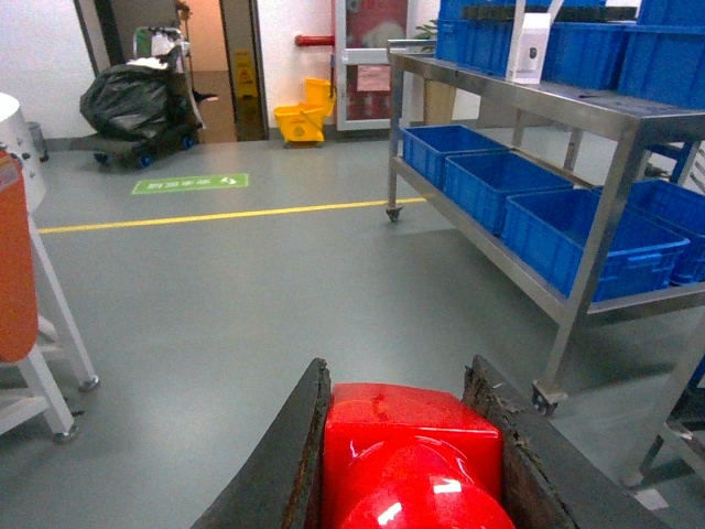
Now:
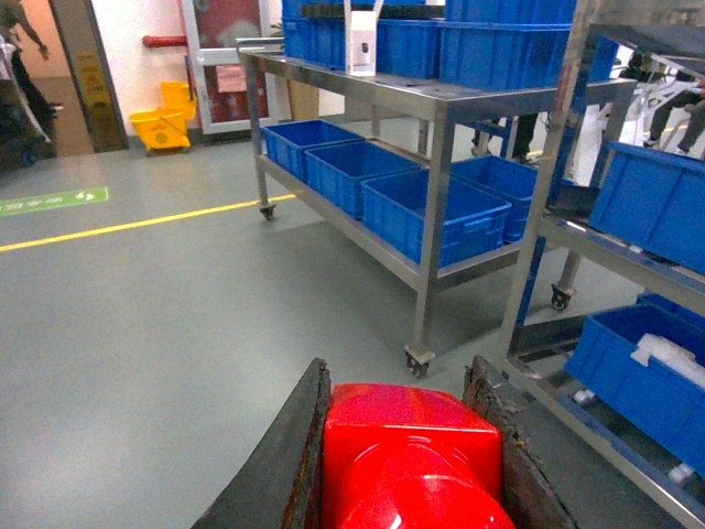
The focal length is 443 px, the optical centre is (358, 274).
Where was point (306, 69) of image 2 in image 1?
[462, 74]
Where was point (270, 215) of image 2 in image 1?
[395, 217]
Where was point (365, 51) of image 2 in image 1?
[532, 56]
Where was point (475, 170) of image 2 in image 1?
[636, 195]
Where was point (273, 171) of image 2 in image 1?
[407, 174]
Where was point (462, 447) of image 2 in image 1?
on the gripper
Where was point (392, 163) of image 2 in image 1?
[538, 178]
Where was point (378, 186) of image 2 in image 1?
[525, 203]
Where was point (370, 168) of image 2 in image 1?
[514, 181]
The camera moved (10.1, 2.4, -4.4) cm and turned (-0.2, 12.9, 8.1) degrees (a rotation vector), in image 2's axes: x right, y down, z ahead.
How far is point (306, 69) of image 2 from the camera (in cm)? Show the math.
Match in image 1: (462, 74)
Lens distortion: small
Corrected for the turn = (462, 74) rotated by (0.2, -12.9, -8.1) degrees = (332, 71)
Parallax in x = 332 − 306 = 26 px
Pixels from centre = 332 − 358 = -26 px
Depth = (focal length × move right − pixels from centre × move ahead) ÷ parallax = (443 × 10.1 − (-26) × (-4.4)) ÷ 26 = (4474.3 − 114.4) ÷ 26 = 4359.9 ÷ 26 = 167.7 cm
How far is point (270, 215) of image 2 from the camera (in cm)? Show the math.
Match in image 1: (395, 217)
Lens distortion: small
Corrected for the turn = (395, 217) rotated by (0.2, -12.9, -8.1) degrees = (286, 217)
Parallax in x = 286 − 270 = 16 px
Pixels from centre = 286 − 358 = -72 px
Depth = (focal length × move right − pixels from centre × move ahead) ÷ parallax = (443 × 10.1 − (-72) × (-4.4)) ÷ 16 = (4474.3 − 316.8) ÷ 16 = 4157.5 ÷ 16 = 259.8 cm
